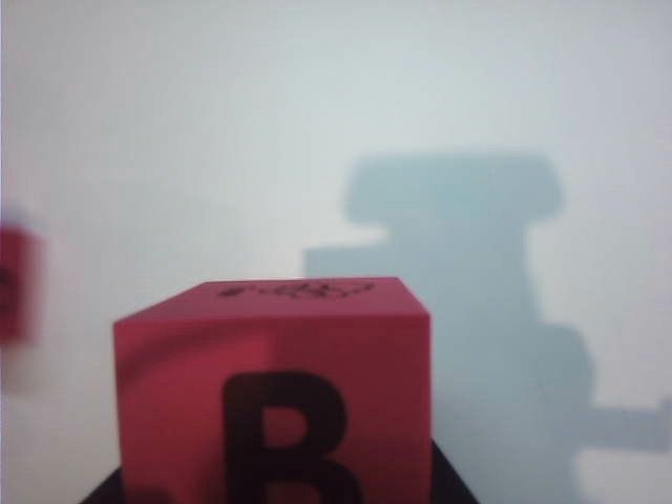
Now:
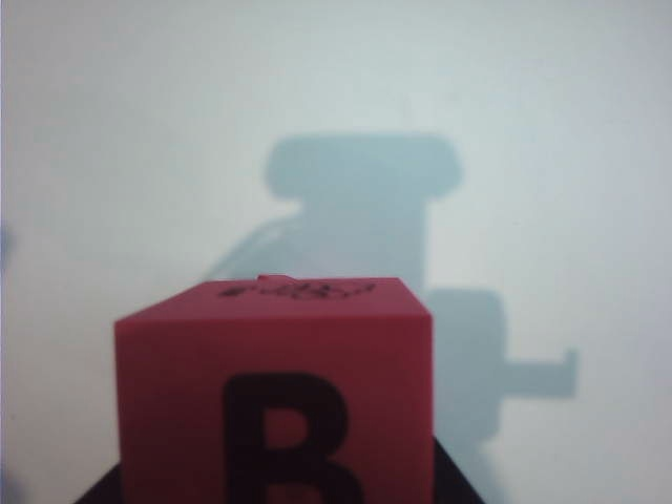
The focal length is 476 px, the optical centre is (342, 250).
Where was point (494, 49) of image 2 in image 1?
out of view
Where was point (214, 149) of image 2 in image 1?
out of view
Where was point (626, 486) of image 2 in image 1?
hidden
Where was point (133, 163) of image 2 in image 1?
out of view
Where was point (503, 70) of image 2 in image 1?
out of view
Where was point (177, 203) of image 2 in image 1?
out of view
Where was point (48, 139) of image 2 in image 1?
out of view
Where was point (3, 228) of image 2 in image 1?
out of view
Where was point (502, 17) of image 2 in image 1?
out of view
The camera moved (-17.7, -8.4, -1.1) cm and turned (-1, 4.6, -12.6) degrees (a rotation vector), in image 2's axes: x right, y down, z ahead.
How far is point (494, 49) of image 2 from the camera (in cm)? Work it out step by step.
Same point in image 1: out of view, so can't triangulate
Depth by eye ≈ 21.9 cm
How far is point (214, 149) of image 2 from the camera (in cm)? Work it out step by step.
Same point in image 1: out of view, so can't triangulate
Depth by eye ≈ 22.4 cm
